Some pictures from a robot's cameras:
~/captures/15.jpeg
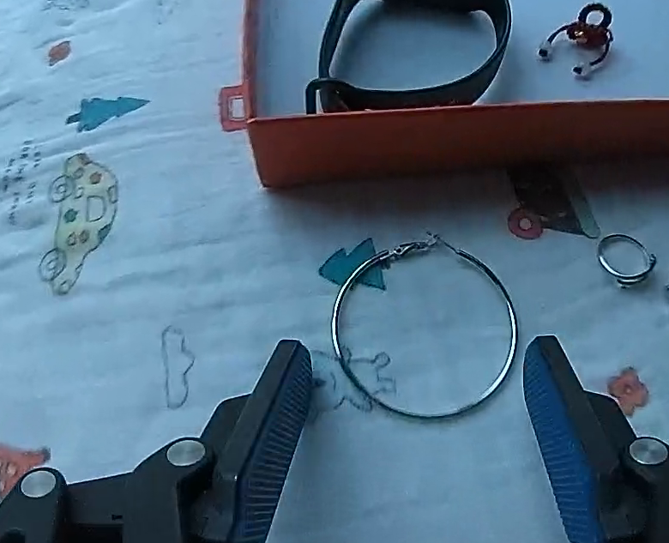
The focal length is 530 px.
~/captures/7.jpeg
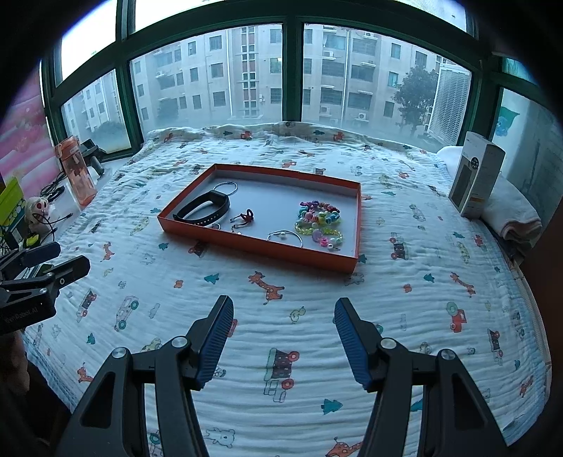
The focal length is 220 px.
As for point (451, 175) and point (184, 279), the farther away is point (451, 175).
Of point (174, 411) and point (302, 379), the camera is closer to point (174, 411).
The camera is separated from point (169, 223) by 299 millimeters.
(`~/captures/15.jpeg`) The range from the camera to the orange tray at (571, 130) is 143 millimeters.
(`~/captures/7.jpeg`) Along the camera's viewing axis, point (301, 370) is 178 millimeters out.
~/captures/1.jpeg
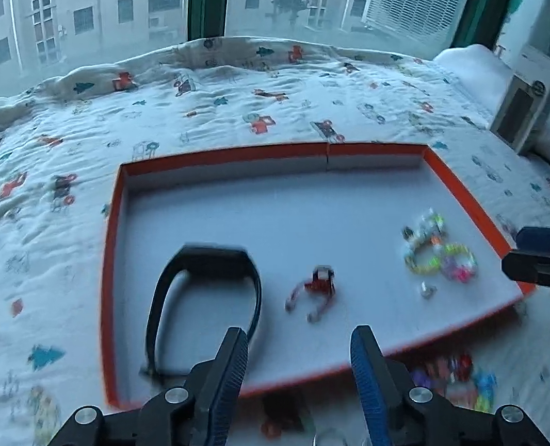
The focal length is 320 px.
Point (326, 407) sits 154 millimeters from the camera.
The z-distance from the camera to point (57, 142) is 297 millimeters.
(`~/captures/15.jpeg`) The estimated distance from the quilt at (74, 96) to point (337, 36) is 106 millimeters.
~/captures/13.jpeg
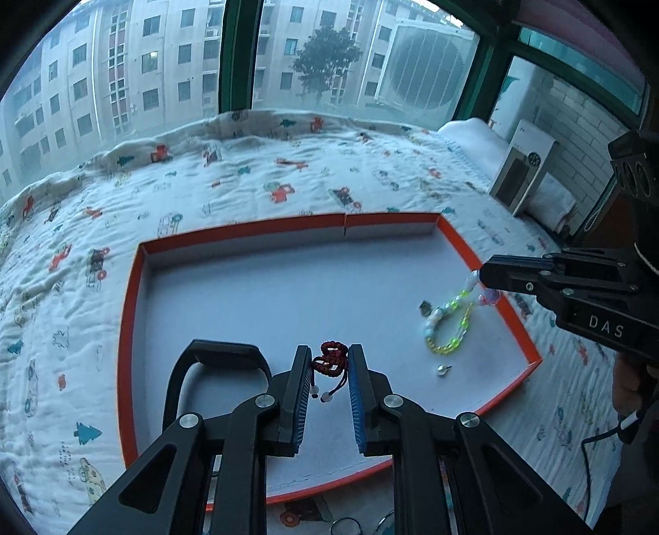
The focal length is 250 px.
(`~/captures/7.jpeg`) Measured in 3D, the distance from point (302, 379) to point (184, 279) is 185 millimeters.
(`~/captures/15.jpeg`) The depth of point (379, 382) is 132 millimeters.
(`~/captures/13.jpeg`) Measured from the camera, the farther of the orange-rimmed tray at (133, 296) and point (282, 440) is the orange-rimmed tray at (133, 296).
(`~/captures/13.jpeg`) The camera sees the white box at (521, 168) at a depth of 315 millimeters.
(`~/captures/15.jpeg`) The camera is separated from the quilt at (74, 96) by 181 millimeters.
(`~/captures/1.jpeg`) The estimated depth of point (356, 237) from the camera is 241 millimeters.
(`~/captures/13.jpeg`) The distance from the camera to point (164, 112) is 273 millimeters.
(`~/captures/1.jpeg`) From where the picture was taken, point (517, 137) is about 393 millimeters away.
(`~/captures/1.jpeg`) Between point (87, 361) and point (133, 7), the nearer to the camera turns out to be point (87, 361).
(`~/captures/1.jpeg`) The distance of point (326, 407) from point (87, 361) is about 148 millimeters.
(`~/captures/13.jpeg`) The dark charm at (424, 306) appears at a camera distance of 205 millimeters.
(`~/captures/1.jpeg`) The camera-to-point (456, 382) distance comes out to 161 millimeters.
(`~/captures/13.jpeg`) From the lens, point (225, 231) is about 191 millimeters away.
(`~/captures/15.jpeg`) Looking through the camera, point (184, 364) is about 136 millimeters away.
